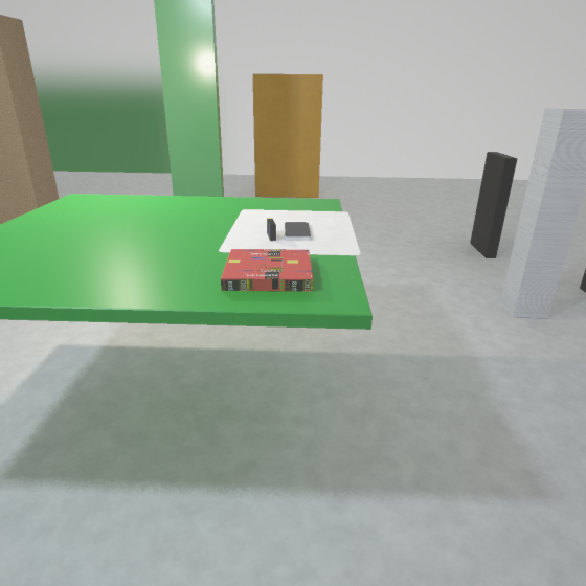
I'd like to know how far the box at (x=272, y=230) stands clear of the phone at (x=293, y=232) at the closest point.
23 mm.
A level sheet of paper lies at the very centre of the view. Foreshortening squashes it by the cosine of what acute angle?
65 degrees.
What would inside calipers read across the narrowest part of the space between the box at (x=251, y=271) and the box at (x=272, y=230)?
136 mm.
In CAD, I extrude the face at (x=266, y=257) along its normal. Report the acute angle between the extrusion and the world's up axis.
0 degrees.
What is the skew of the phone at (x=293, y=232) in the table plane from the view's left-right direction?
89 degrees.
